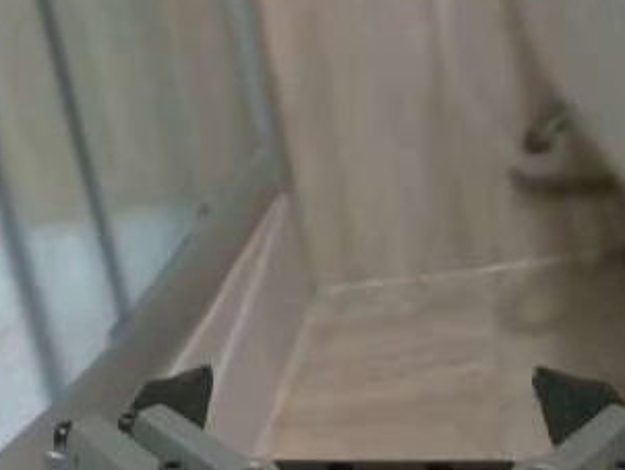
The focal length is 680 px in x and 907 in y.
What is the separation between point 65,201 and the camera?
585 millimetres

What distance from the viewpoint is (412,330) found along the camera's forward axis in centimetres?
90.1

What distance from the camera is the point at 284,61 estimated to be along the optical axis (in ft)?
3.010

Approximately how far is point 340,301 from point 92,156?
48.3 centimetres

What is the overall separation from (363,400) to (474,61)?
0.351 meters

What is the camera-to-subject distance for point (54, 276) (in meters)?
0.569

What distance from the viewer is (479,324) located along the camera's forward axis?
874 mm

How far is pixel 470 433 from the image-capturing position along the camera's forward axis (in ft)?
2.390

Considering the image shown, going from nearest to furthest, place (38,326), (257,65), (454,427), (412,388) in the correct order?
(38,326) < (454,427) < (412,388) < (257,65)

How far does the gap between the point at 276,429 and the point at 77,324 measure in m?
0.309

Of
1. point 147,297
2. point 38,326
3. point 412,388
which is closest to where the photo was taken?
point 38,326

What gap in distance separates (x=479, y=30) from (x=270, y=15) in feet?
0.918

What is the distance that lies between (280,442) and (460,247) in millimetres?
330

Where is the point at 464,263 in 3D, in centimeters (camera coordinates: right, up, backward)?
(21.8, -3.0, -95.1)

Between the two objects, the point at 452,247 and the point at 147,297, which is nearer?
the point at 147,297

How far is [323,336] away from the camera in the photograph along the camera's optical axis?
0.941 meters

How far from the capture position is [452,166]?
0.907m

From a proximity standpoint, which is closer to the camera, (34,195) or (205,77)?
(34,195)

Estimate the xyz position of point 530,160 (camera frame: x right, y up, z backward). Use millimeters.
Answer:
(287, 74, -862)

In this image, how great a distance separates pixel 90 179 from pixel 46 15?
0.109 m

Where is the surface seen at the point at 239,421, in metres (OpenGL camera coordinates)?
(-0.079, -0.152, -0.756)

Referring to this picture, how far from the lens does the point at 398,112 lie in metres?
0.901

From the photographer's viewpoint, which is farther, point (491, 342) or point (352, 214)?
point (352, 214)
